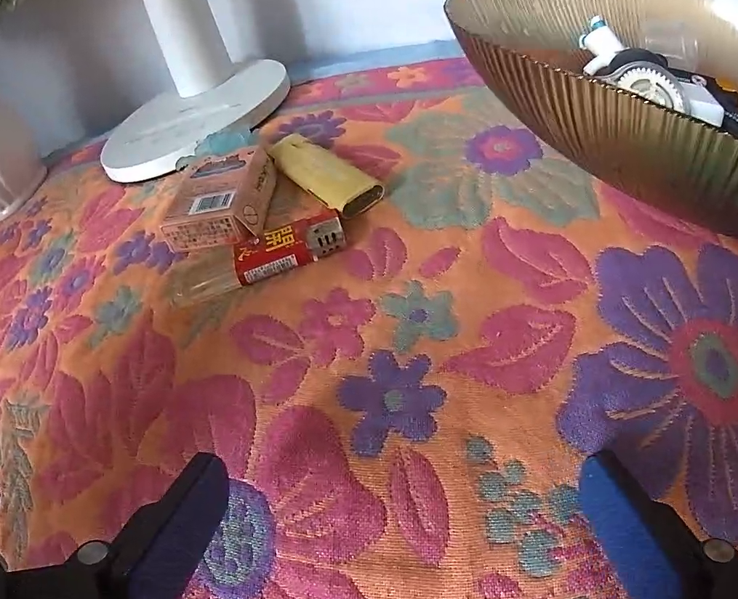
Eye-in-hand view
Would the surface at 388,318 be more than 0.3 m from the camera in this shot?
no

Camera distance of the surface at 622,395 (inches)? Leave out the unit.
4.6

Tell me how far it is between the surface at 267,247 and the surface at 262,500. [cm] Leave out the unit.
9.8

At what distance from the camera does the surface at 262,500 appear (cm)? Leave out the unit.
11.9

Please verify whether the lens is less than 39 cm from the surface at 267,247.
yes

